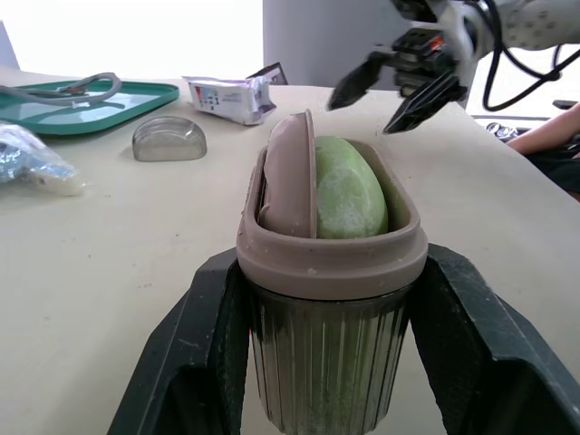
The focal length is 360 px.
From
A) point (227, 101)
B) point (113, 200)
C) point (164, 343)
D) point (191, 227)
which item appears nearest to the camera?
point (164, 343)

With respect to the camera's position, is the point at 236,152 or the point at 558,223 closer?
the point at 558,223

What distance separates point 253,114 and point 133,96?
0.227m

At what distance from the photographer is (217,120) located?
17.34 inches

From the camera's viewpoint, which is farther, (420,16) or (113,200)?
(420,16)

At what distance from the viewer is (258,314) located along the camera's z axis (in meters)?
0.080

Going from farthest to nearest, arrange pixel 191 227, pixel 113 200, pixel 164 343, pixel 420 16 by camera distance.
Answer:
1. pixel 420 16
2. pixel 113 200
3. pixel 191 227
4. pixel 164 343

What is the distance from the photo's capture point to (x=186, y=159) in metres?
0.334

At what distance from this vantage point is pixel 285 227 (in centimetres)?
7.4

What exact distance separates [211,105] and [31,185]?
0.209m

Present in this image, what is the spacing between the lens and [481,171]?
315mm

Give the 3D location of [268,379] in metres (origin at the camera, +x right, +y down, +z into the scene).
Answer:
(-0.006, 0.042, 0.091)

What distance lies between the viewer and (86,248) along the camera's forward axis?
21.7 centimetres

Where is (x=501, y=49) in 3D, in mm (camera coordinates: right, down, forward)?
(200, -161, 336)

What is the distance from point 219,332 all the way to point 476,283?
0.048m

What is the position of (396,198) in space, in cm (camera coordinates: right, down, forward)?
(2.5, -0.5, 8.4)

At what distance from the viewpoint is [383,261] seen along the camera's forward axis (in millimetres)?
67

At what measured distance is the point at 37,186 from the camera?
0.273m

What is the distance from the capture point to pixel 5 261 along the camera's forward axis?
8.14 inches

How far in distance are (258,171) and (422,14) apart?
31.1cm

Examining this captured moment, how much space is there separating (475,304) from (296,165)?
4.3 centimetres

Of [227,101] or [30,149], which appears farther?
[227,101]

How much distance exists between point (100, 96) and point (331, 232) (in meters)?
0.510
